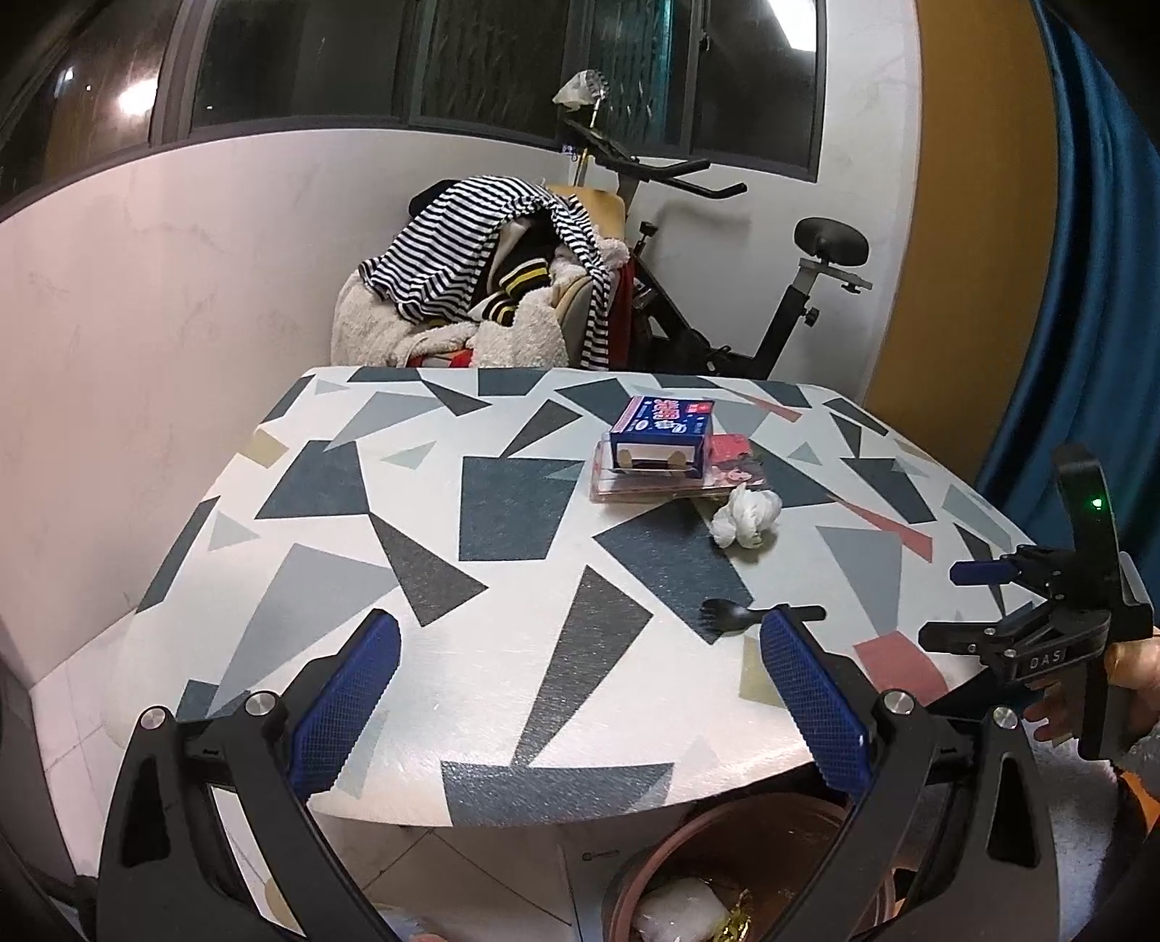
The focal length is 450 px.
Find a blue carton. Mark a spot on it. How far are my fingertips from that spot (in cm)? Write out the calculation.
Where the fingertips would meet: at (575, 597), depth: about 13.1 cm
Blue carton: at (658, 436), depth: about 35.0 cm
Forward = object depth - fingertip depth = 35.0 - 13.1 = 21.9 cm
Right of the fingertips: about 6.5 cm
Down from the fingertips: about -7.1 cm
Distance = sqrt(forward^2 + right^2 + down^2) = sqrt(21.9^2 + 6.5^2 + (-7.1)^2) = 23.9 cm
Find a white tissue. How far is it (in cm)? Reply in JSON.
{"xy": [751, 511], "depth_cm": 32.5}
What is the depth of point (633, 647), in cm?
26.0
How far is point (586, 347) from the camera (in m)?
0.841
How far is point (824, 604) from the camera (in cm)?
29.4
